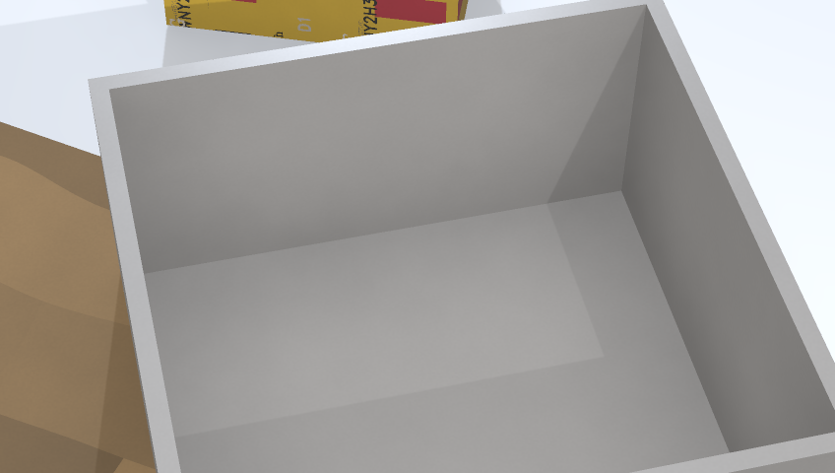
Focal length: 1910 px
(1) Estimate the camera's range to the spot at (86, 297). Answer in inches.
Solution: 20.1
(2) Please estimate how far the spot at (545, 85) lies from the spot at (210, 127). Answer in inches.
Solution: 3.4
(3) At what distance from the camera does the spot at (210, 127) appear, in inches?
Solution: 18.8
